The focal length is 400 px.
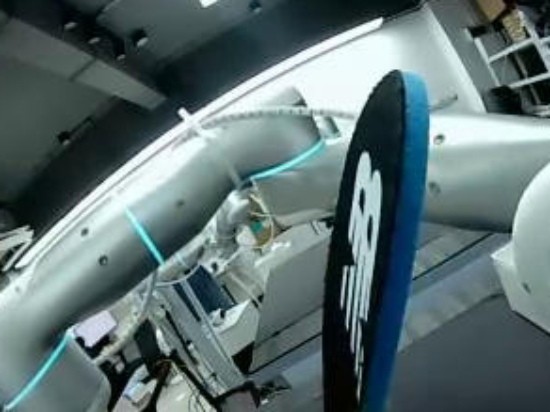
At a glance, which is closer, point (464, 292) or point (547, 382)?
point (547, 382)

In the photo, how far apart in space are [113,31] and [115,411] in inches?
125.73

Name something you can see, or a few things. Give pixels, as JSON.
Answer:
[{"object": "insole", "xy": [366, 283]}]

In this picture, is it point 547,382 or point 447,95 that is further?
point 447,95

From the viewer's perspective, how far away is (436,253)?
1.296 m

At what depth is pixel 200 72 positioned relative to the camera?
4742mm

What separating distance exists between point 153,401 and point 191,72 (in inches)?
159.17

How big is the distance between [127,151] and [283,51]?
2.263 m

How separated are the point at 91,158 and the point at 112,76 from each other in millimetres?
1802

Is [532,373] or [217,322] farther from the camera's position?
[217,322]

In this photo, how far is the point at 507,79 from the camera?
13.857 ft

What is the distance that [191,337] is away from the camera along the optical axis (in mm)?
2107

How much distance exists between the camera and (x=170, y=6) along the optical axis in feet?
11.542

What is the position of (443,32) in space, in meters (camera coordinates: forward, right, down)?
(4.390, 1.955, -2.312)

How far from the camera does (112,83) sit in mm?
3561

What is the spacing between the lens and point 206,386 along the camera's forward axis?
6.974 ft

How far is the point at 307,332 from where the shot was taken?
1288 mm

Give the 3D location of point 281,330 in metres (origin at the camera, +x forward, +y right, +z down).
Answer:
(1.457, 0.018, 0.469)
